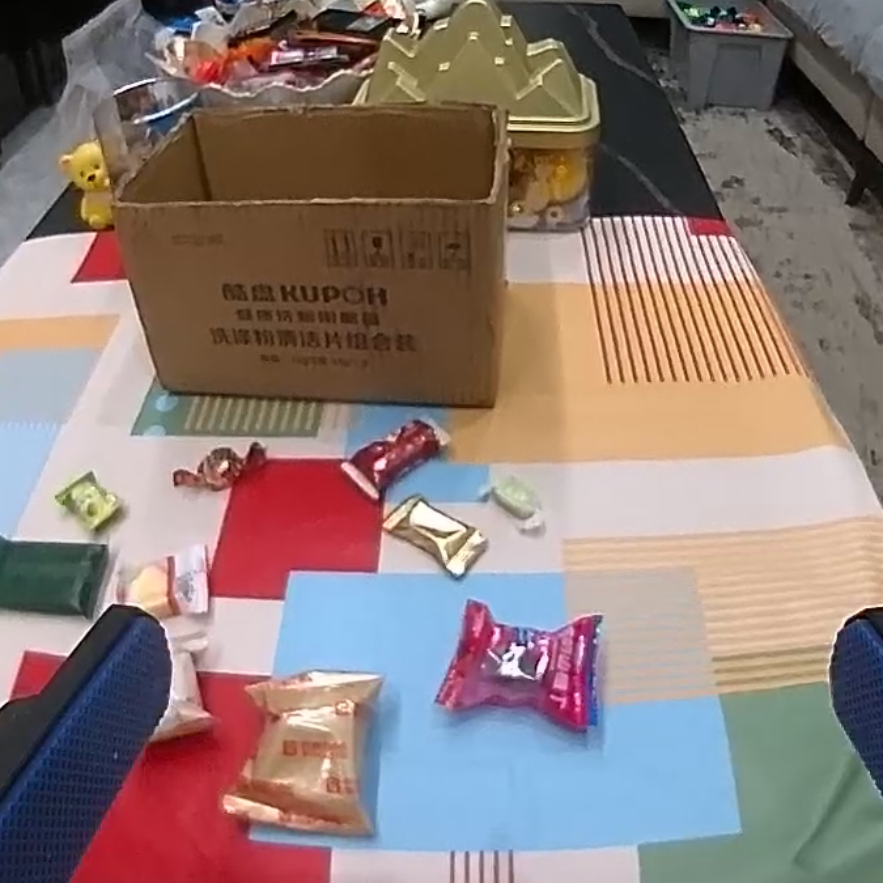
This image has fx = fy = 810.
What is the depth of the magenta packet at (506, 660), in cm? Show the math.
True size ≈ 6.8 cm
Edge pixels: (454, 651), (596, 676)
Size in pixels = √((596 - 454)² + (676 - 651)²) = 144 px
Distance from the camera = focal length · true size / size in pixels = 810 · 6.8 / 144 = 38.2 cm
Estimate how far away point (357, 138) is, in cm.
55.3
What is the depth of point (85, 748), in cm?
8.2
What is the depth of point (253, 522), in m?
0.453
